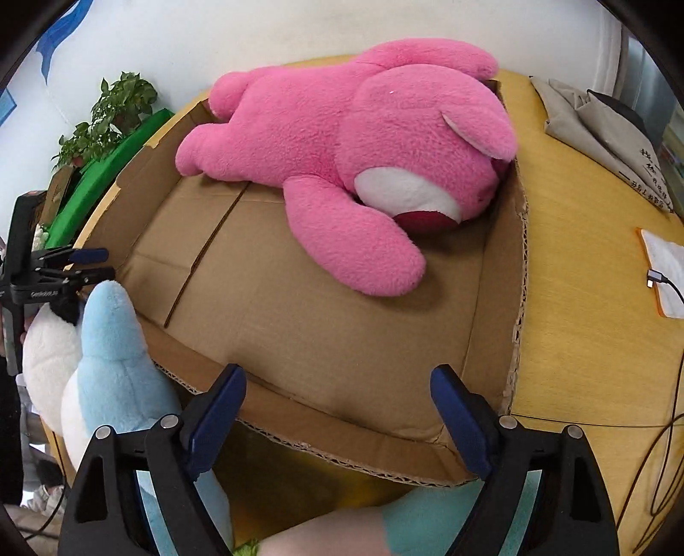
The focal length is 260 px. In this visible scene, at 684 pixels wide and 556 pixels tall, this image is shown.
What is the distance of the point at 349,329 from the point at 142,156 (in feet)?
1.22

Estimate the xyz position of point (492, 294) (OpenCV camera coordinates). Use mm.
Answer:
(93, 0, 139)

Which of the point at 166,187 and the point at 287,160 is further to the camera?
the point at 166,187

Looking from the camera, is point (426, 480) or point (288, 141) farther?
point (288, 141)

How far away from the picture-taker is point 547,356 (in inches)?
5.72

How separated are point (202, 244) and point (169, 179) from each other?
0.604 feet

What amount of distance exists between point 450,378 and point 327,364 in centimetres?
9.6

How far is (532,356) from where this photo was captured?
149 millimetres

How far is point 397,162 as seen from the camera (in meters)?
0.13

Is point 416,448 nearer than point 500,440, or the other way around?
point 500,440

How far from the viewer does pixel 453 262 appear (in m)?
0.19

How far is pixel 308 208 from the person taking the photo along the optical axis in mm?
175

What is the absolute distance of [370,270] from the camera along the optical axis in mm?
150

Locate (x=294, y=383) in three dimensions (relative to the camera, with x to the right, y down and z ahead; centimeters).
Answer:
(-3.1, 6.2, 17.4)

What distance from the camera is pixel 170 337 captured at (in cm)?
20.8

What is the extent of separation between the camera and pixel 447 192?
13.5 cm

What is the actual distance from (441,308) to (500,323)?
61 mm
